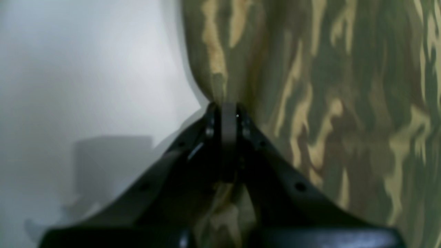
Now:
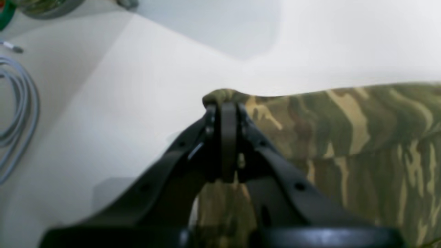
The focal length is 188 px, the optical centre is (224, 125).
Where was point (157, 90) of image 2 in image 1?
[75, 16]
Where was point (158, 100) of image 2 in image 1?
[76, 34]
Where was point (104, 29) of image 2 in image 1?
out of view
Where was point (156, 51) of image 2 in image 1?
out of view
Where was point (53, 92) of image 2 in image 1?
out of view
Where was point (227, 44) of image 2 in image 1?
out of view
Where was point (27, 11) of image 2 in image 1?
out of view
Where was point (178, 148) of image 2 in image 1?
on the gripper
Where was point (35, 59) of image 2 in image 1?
out of view
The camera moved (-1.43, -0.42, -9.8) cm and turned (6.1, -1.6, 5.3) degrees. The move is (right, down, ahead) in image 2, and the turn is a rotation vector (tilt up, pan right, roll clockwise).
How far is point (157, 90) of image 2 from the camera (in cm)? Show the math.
Same point in image 1: (75, 16)
Lens distortion: small
Without the rotation = (75, 16) rotated by (-6.1, 1.6, -5.3) degrees = (82, 56)
Shift in x = 82 - 157 = -75 px
Pixels from centre = 82 - 224 = -142 px
Depth = (focal length * move right - pixels from centre * move ahead) / shift = (188 * (-1.43) - (-142) * (-9.8)) / (-75) = (-268.84 - 1391.6) / (-75) = -1660.44 / (-75) = 22.1 cm
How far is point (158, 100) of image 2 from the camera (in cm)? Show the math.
Same point in image 1: (76, 34)
Lens distortion: small
Without the rotation = (76, 34) rotated by (-6.1, 1.6, -5.3) degrees = (84, 72)
Shift in x = 84 - 158 = -74 px
Pixels from centre = 84 - 224 = -140 px
Depth = (focal length * move right - pixels from centre * move ahead) / shift = (188 * (-1.43) - (-140) * (-9.8)) / (-74) = (-268.84 - 1372) / (-74) = -1640.84 / (-74) = 22.2 cm
